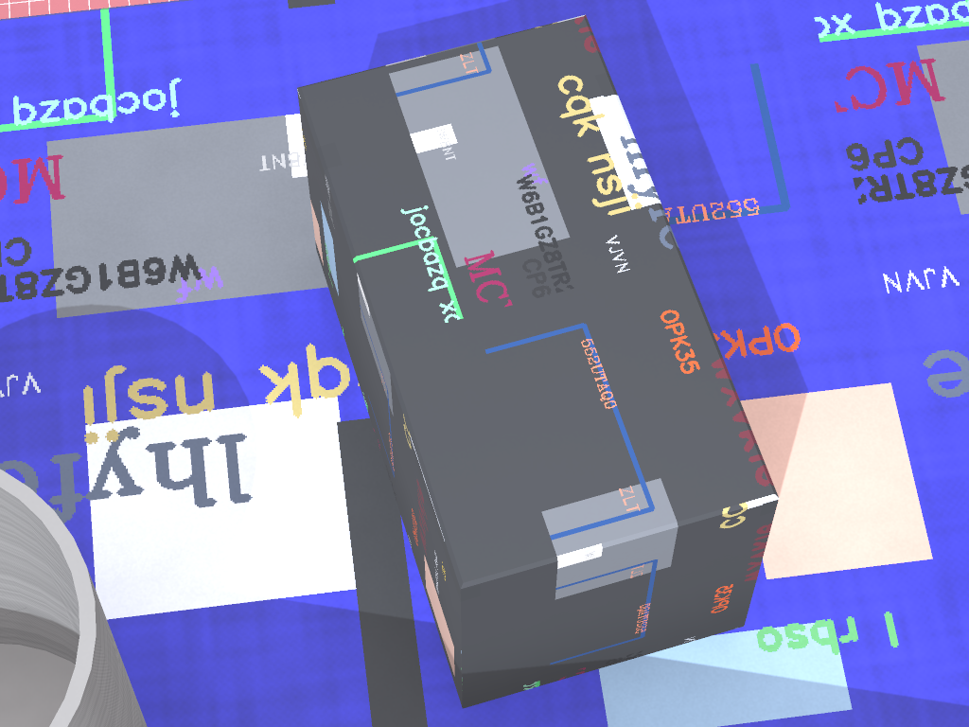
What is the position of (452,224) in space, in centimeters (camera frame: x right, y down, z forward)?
(-0.7, -3.0, 50.9)

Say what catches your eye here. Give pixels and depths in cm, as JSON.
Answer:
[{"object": "box", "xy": [533, 360], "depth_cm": 49.4}]

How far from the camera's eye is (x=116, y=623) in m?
0.544

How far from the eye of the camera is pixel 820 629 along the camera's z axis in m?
0.544

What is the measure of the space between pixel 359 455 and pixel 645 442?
101 millimetres

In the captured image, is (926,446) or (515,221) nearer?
(515,221)

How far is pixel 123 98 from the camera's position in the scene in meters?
0.611

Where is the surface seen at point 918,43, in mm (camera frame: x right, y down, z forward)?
(113, -83, 619)

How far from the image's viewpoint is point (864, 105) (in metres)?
0.610

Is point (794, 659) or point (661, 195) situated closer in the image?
point (794, 659)

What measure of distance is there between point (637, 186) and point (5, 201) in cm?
17.4

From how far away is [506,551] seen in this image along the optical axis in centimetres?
47.4

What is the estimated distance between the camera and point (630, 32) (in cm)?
62.1

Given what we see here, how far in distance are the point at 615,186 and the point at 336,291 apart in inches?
3.32

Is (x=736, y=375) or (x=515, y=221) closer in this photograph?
(x=515, y=221)

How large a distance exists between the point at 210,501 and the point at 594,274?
11.5cm

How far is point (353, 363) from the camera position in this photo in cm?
57.2

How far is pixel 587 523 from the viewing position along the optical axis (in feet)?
1.565
